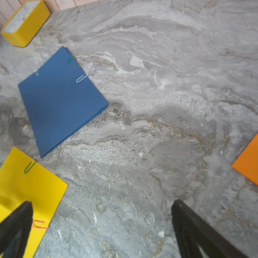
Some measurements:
Operator: Can you tell if the blue sheet at pixel (58, 107) is more than 14 centimeters away from the camera? Reply YES or NO.
Robot: YES
Operator: Can you tell if point (171, 125) is more than 10 centimeters away from the camera? Reply YES or NO.
Robot: YES
Operator: Can you tell if point (41, 143) is more than 10 centimeters away from the camera? Reply YES or NO.
Robot: YES
Operator: Can you tell if point (248, 17) is more than 60 centimeters away from the camera? Reply YES or NO.
Robot: NO
Operator: Can you tell if point (257, 52) is more than 13 centimeters away from the camera? Reply YES or NO.
Robot: YES
